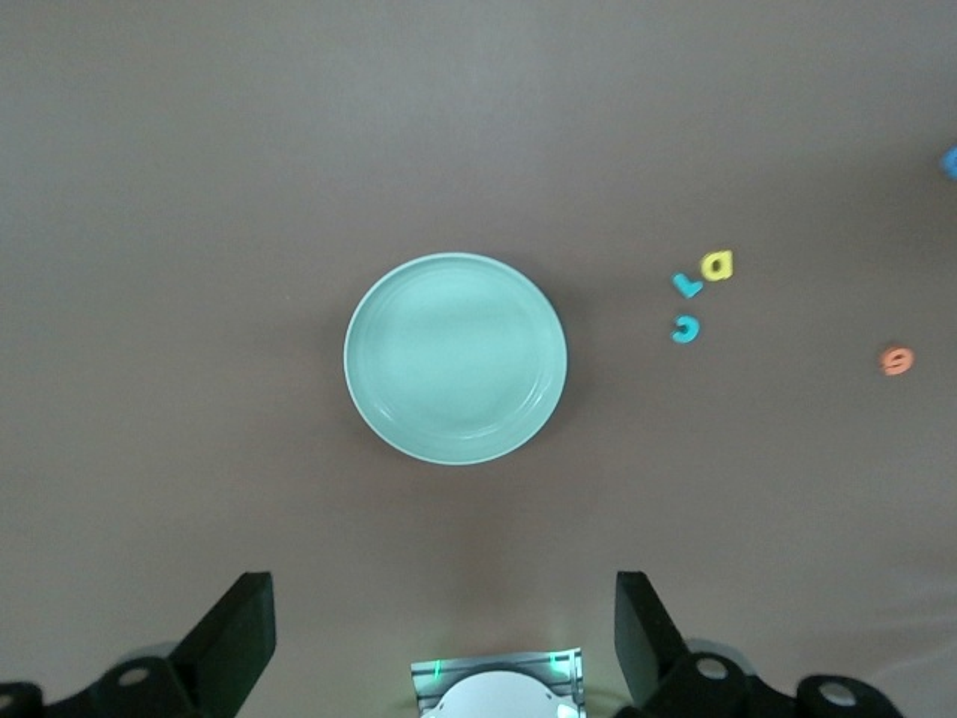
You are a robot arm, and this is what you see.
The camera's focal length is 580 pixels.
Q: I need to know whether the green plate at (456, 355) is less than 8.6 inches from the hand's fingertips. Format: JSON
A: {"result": false}
